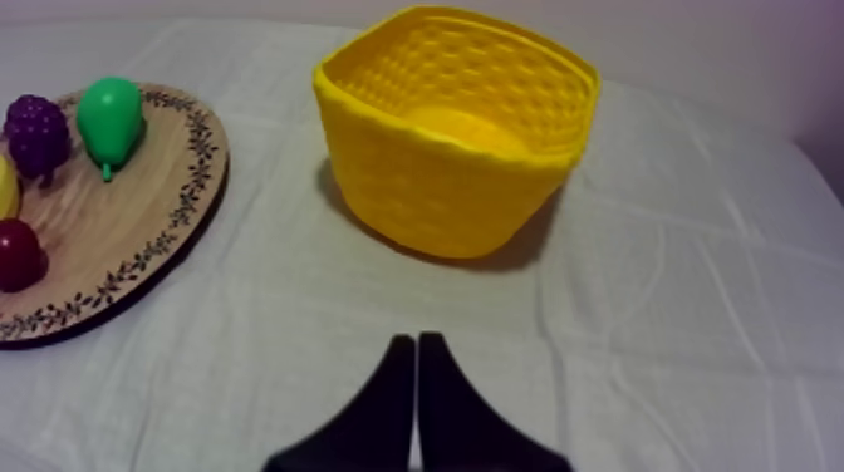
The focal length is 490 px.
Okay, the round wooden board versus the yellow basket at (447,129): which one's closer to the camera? round wooden board
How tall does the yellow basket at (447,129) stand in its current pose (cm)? 10.7
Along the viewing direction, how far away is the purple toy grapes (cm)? 30.3
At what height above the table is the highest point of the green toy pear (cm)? 6.1
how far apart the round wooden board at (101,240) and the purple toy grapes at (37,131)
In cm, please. 13.4
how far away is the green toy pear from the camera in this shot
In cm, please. 32.1
